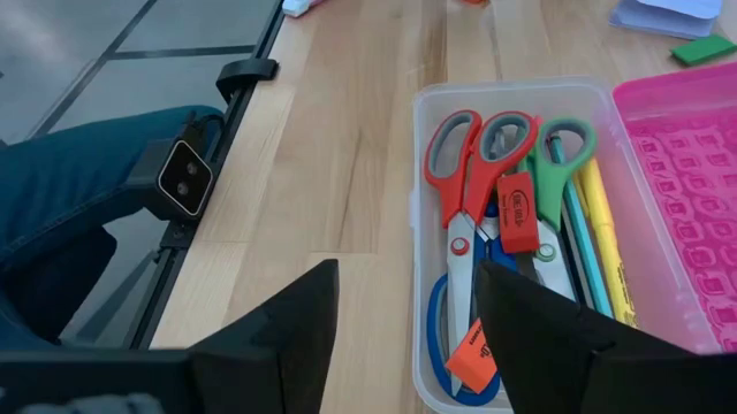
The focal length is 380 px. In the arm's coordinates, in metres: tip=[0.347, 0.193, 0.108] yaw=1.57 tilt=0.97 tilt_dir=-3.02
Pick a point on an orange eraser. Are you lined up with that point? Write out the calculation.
Orange eraser: pixel (472, 366)
Spot straight below the gripper: (421, 347)
Offset right in the image ≈ 0.024 m
Offset up in the image ≈ -0.008 m
Image right, in the arm's axes = (cos(yaw), sin(yaw)) = (cos(1.57), sin(1.57)) = (0.001, 1.000)
Image up, in the arm's axes = (-sin(yaw), cos(yaw)) = (-1.000, 0.001)
Move = offset right · image right + offset up · image up = 0.024 · (0.001, 1.000) + (-0.008) · (-1.000, 0.001) = (0.008, 0.024) m
New position = tip + move = (0.347, 0.193) + (0.008, 0.024) = (0.355, 0.217) m
Length of the move = √(0.008² + 0.024²) = 0.025 m
Lined up (within 0.02 m)? 0.025 ≥ 0.02, so no
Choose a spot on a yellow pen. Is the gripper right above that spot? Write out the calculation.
Yellow pen: pixel (602, 222)
Spot straight below the gripper: (421, 347)
Offset right in the image ≈ 0.112 m
Offset up in the image ≈ 0.073 m
Image right, in the arm's axes = (cos(yaw), sin(yaw)) = (cos(1.57), sin(1.57)) = (0.001, 1.000)
Image up, in the arm's axes = (-sin(yaw), cos(yaw)) = (-1.000, 0.001)
Move = offset right · image right + offset up · image up = 0.112 · (0.001, 1.000) + 0.073 · (-1.000, 0.001) = (-0.073, 0.112) m
New position = tip + move = (0.347, 0.193) + (-0.073, 0.112) = (0.274, 0.305) m
Length of the move = √((-0.073)² + 0.112²) = 0.134 m
Lined up (within 0.02 m)? 0.134 ≥ 0.02, so no
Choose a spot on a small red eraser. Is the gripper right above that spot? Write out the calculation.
Small red eraser: pixel (515, 190)
Spot straight below the gripper: (421, 347)
Offset right in the image ≈ 0.064 m
Offset up in the image ≈ 0.092 m
Image right, in the arm's axes = (cos(yaw), sin(yaw)) = (cos(1.57), sin(1.57)) = (0.001, 1.000)
Image up, in the arm's axes = (-sin(yaw), cos(yaw)) = (-1.000, 0.001)
Move = offset right · image right + offset up · image up = 0.064 · (0.001, 1.000) + 0.092 · (-1.000, 0.001) = (-0.092, 0.064) m
New position = tip + move = (0.347, 0.193) + (-0.092, 0.064) = (0.255, 0.257) m
Length of the move = √((-0.092)² + 0.064²) = 0.112 m
Lined up (within 0.02 m)? 0.112 ≥ 0.02, so no
